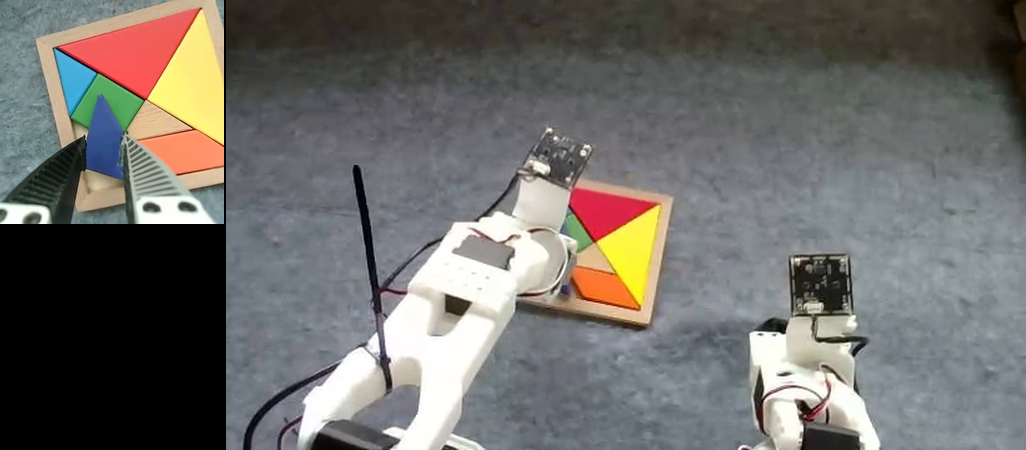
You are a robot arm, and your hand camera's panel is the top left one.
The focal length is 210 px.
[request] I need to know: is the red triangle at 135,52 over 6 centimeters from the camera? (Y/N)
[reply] Y
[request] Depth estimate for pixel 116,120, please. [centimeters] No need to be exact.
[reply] Its depth is about 13 centimeters.
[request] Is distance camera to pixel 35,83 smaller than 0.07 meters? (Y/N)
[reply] N
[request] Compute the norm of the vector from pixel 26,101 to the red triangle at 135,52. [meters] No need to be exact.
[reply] Best guess: 0.08 meters.
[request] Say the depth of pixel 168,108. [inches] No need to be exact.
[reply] Estimated at 5 inches.
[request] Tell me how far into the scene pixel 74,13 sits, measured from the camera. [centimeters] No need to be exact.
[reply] 15 centimeters, roughly.
